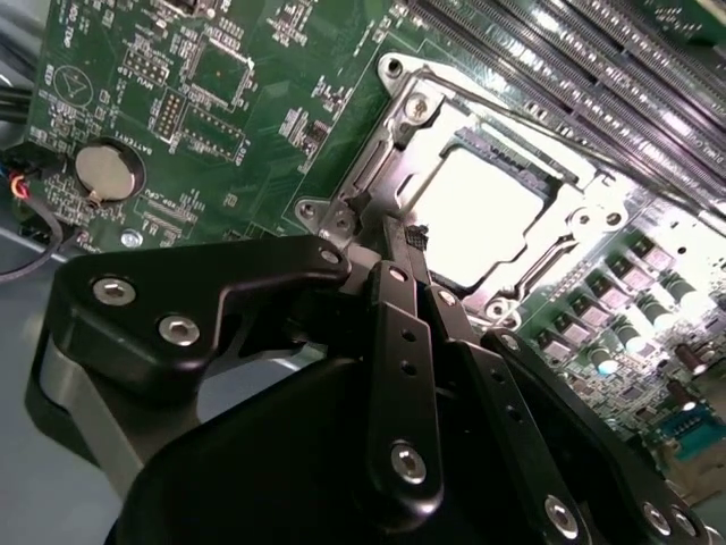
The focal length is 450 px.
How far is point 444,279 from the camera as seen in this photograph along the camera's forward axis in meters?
0.17

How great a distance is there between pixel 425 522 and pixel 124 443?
45 millimetres

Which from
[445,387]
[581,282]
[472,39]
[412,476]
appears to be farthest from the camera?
[581,282]

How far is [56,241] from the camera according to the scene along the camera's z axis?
0.511 feet

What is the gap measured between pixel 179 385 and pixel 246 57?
0.354 ft

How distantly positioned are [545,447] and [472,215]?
0.09 m

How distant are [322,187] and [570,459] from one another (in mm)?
111

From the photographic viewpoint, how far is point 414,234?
0.510 feet

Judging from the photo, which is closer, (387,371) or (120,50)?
(387,371)

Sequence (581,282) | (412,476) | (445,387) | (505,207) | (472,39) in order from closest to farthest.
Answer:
(412,476), (445,387), (472,39), (505,207), (581,282)

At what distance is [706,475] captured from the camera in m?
0.20

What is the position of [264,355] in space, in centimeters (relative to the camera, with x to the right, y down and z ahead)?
(-2.3, 2.0, 10.7)

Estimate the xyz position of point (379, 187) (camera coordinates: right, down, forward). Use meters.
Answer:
(0.006, -0.028, 0.151)

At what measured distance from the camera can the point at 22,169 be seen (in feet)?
0.47

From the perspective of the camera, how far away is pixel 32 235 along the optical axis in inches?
6.40

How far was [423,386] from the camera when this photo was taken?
8.0cm

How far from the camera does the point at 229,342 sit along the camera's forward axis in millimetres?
92

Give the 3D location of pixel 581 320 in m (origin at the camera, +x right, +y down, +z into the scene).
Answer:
(0.090, 0.021, 0.182)

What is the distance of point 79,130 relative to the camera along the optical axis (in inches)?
5.93

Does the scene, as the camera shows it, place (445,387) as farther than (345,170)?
No

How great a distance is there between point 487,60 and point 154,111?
0.11 metres

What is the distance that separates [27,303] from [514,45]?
176 mm
